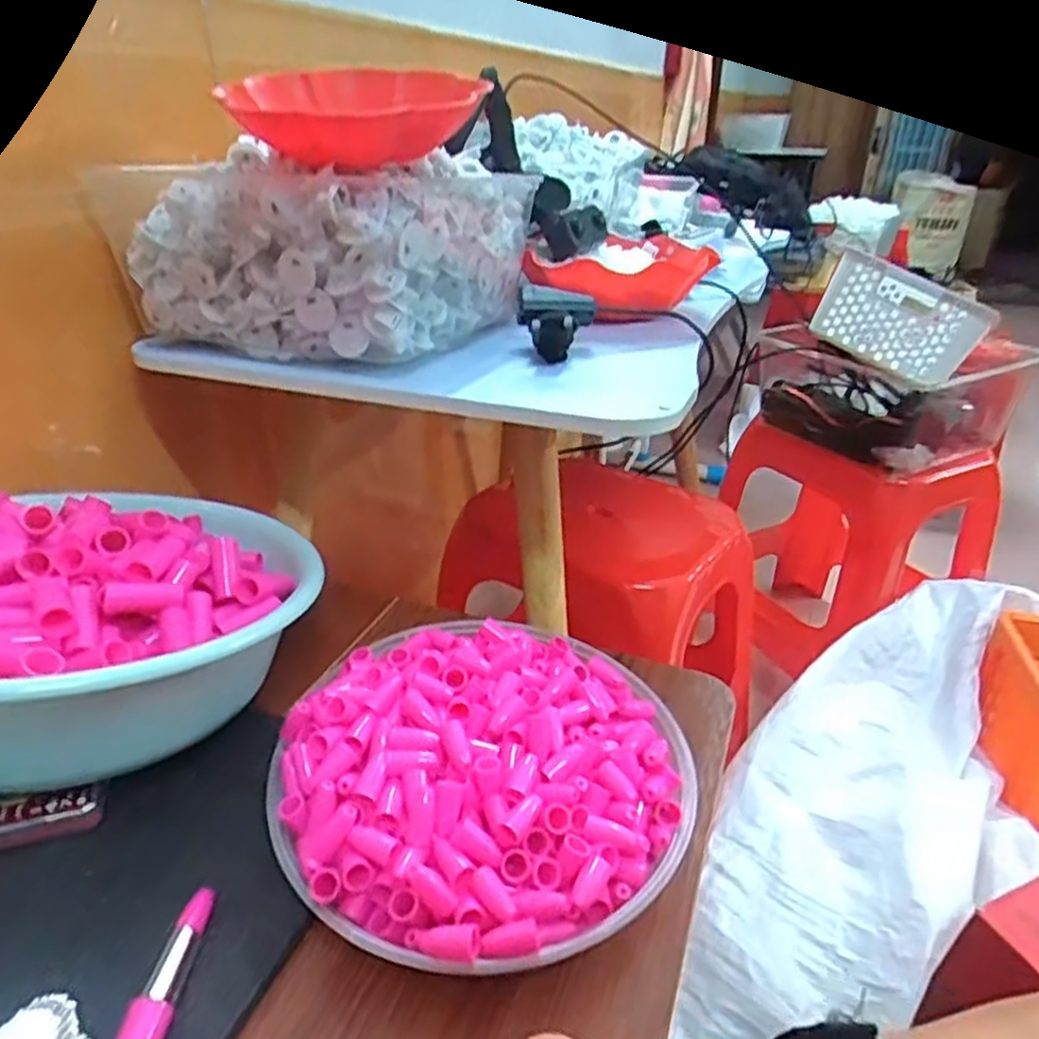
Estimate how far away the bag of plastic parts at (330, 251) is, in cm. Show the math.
Opposite edges: (128, 243), (521, 269)
True size: about 35.7 cm
Size in the image = sqrt((521 - 128)^2 + (269 - 243)^2) = 394 px
Focal length: about 740 px
Distance = focal length * true size / size in the image = 740 * 35.7 / 394 = 67.1 cm
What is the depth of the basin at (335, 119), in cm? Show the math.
Opposite edges: (212, 92), (489, 92)
True size: about 20.9 cm
Size in the image = 489 - 212 = 277 px
Distance = focal length * true size / size in the image = 740 * 20.9 / 277 = 55.8 cm
